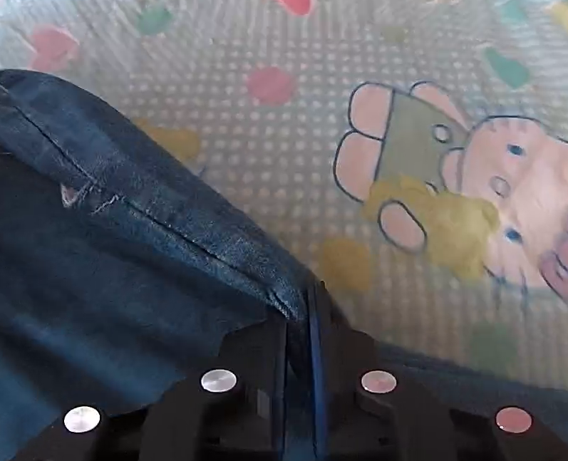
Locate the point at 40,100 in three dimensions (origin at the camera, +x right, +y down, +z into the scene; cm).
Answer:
(-8.4, -4.3, 12.9)

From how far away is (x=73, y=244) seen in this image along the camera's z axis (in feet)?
0.477

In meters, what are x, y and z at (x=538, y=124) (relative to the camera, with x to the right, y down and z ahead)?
(0.118, -0.047, 0.174)

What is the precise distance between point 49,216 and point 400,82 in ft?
0.516

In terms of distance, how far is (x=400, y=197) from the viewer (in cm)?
16.3

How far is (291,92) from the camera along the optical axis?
0.597ft

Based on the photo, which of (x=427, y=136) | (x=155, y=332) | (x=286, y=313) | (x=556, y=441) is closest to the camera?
(x=556, y=441)

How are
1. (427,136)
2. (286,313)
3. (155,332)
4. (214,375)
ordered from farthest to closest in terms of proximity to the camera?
1. (427,136)
2. (155,332)
3. (286,313)
4. (214,375)

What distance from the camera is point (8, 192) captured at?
148 mm

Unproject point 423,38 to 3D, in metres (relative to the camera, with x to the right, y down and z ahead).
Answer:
(0.070, -0.095, 0.194)

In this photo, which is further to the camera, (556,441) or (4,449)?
(4,449)

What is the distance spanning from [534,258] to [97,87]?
0.204 meters

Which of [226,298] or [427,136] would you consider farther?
[427,136]

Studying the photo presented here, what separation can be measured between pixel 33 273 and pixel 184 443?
11.3 centimetres

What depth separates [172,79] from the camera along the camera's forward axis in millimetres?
185

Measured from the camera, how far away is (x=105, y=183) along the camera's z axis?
0.401 feet

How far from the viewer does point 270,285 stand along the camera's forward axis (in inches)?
4.55

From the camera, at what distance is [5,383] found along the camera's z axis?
129 millimetres

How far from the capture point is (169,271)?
5.56 inches

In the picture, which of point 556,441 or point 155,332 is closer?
point 556,441

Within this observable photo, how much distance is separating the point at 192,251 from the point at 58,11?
0.607ft

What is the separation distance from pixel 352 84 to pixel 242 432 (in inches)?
6.09

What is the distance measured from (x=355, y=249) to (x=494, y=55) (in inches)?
5.02
